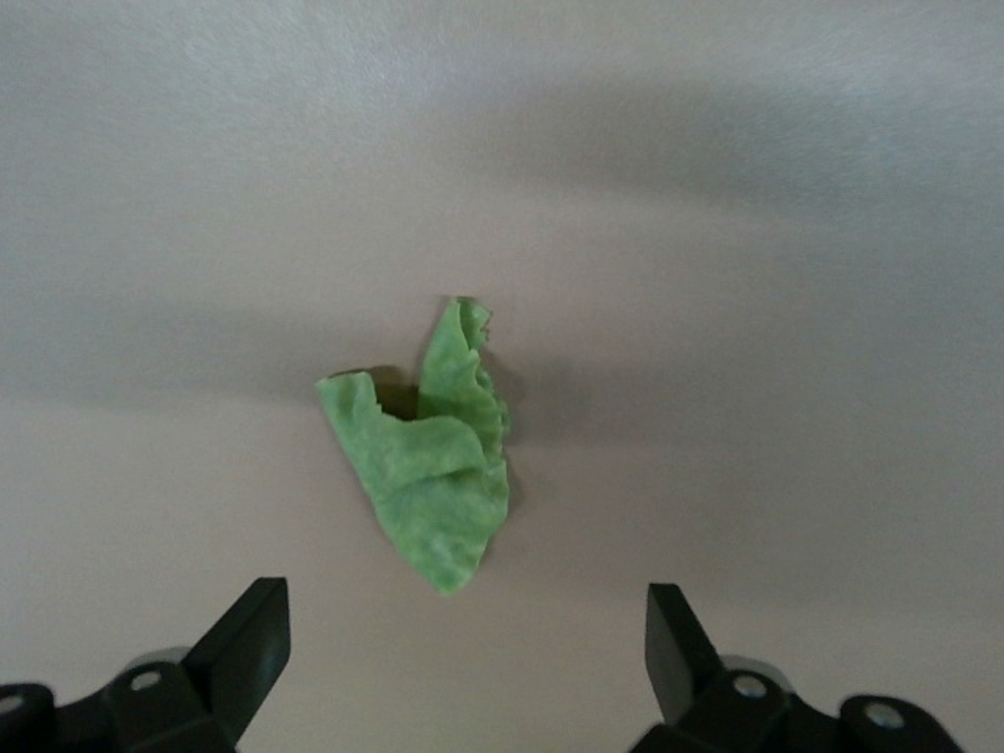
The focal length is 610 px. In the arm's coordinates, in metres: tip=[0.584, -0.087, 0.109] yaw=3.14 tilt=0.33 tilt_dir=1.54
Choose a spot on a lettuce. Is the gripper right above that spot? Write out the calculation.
Lettuce: pixel (427, 455)
Where the gripper would land: (481, 458)
Offset right in the picture ≈ -0.021 m
Offset up in the picture ≈ 0.001 m
Picture right, in the arm's axes = (cos(yaw), sin(yaw)) = (cos(3.14), sin(3.14)) = (-1.000, 0.002)
Picture up, in the arm's axes = (-sin(yaw), cos(yaw)) = (-0.002, -1.000)
Move = offset right * picture right + offset up * picture up = -0.021 * (-1.000, 0.002) + 0.001 * (-0.002, -1.000) = (0.021, -0.001) m
Goal = tip + move = (0.584, -0.087) + (0.021, -0.001) = (0.605, -0.088) m
Length of the move = sqrt(0.021^2 + (-0.001)^2) = 0.021 m
Lined up (within 0.02 m)? 0.021 >= 0.02, so no
